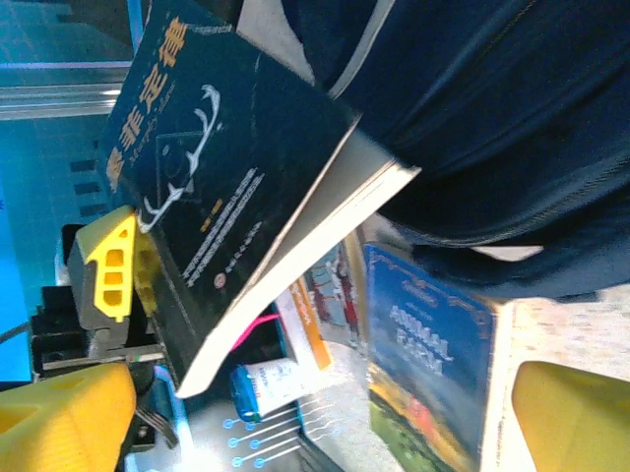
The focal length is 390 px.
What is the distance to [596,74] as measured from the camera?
12.0 cm

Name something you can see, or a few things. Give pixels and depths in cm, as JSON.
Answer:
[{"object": "backpack", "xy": [493, 118], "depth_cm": 15.9}, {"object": "black book", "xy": [216, 177], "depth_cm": 17.5}]

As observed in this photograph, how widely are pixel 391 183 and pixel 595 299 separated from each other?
0.411 feet

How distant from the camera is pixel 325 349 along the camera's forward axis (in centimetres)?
52.5

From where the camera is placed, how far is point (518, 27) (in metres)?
0.137

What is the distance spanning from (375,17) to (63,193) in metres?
0.687

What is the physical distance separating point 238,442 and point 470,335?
634 millimetres

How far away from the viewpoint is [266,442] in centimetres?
74.2

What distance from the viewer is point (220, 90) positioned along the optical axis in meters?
0.183

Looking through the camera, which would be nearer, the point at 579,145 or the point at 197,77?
the point at 579,145

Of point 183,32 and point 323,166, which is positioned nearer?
point 323,166

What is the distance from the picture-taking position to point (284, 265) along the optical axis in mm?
152

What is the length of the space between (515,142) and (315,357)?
1.526ft

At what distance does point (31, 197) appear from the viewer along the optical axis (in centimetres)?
66.4

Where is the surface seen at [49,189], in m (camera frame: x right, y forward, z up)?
(-0.473, 0.676, 0.090)

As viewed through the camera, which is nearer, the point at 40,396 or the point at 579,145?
the point at 40,396

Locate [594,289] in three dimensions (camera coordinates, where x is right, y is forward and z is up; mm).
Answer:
(103, 141, -18)

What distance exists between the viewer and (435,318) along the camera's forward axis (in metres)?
0.271
